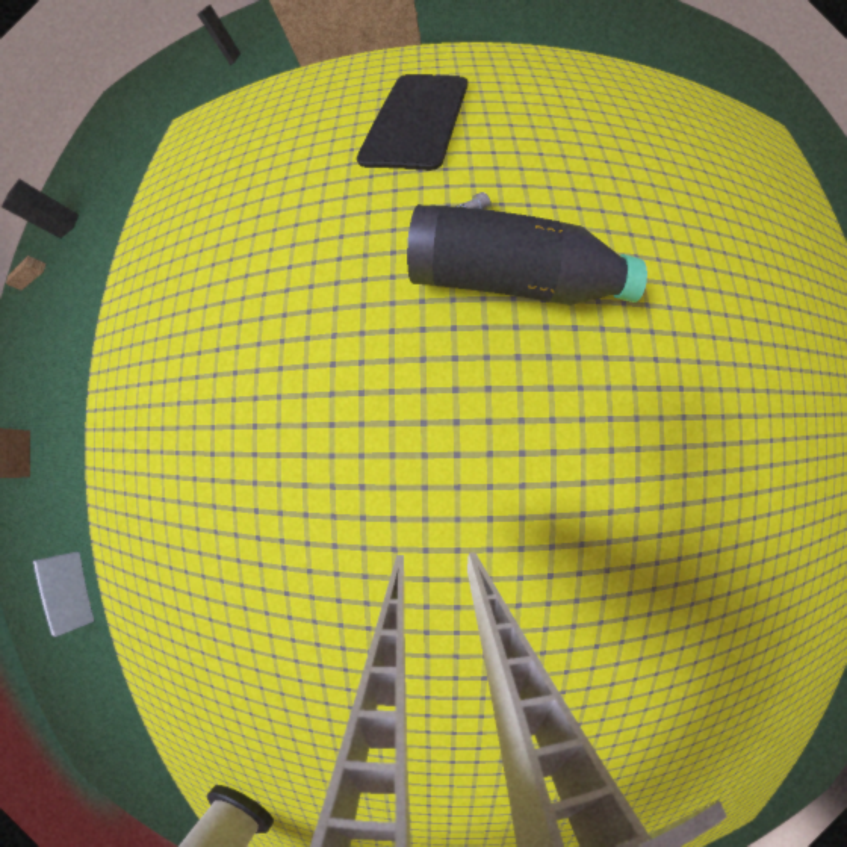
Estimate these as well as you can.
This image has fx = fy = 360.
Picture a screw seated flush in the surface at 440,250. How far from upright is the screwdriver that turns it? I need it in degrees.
37
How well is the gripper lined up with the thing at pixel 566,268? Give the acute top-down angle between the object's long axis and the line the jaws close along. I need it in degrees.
10
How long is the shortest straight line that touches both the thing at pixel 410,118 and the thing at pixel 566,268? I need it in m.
0.068
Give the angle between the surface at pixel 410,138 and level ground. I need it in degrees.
0
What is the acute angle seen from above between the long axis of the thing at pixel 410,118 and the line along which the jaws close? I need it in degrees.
76
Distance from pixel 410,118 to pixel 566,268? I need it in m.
0.216
